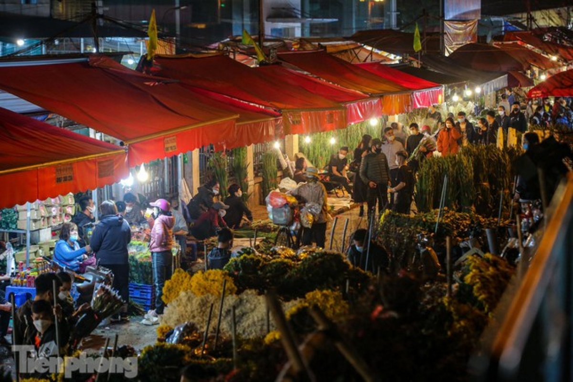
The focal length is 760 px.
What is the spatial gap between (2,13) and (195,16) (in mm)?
27687

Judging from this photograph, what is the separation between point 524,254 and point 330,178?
13615mm

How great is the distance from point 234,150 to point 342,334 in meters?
12.9

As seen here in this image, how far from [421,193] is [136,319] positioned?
4735 mm

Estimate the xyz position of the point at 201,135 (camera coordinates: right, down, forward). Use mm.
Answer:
(-1065, -693, 9609)

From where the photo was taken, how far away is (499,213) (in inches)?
389

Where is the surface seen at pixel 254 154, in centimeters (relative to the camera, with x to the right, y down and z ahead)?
(-77, -87, 1817)

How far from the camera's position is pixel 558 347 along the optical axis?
3.02m

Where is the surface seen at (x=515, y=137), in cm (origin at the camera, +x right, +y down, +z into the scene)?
(504, -117, 1678)

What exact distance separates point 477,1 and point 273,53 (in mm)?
14918

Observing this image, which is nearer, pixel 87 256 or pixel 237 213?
pixel 87 256

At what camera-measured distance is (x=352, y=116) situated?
46.6 feet

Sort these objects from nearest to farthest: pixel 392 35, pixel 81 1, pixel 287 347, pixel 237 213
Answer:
pixel 287 347
pixel 237 213
pixel 392 35
pixel 81 1

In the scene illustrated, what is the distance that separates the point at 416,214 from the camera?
11.2 m

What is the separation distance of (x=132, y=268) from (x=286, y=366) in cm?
781

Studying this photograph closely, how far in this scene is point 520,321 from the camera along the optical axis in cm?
307

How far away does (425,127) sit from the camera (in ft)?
70.4

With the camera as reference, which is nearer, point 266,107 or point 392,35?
point 266,107

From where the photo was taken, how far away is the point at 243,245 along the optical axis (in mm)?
11750

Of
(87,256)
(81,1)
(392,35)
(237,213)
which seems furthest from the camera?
(81,1)

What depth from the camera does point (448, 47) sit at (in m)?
26.4

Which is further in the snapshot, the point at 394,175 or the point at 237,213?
the point at 394,175

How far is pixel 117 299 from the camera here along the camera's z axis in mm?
8547
